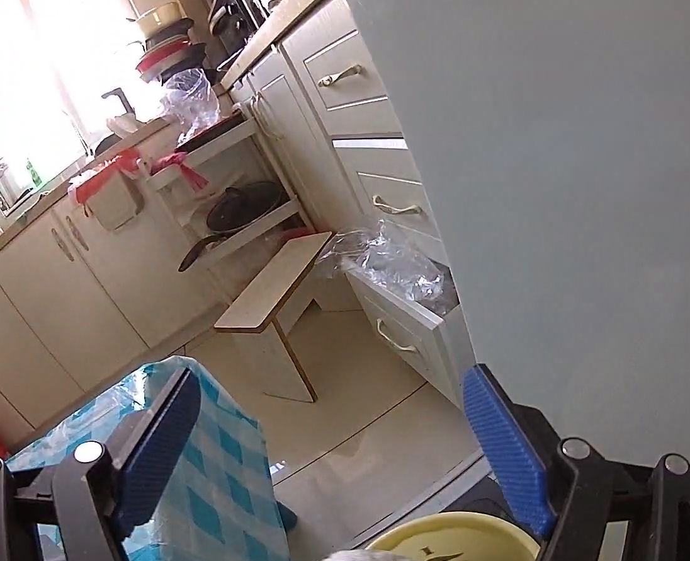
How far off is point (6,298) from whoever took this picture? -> about 1048 mm
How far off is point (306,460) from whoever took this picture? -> about 783 mm
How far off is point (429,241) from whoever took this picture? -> about 601 mm
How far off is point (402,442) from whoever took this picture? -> about 730 mm
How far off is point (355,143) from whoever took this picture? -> about 632 mm
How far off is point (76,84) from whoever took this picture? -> about 1353 mm
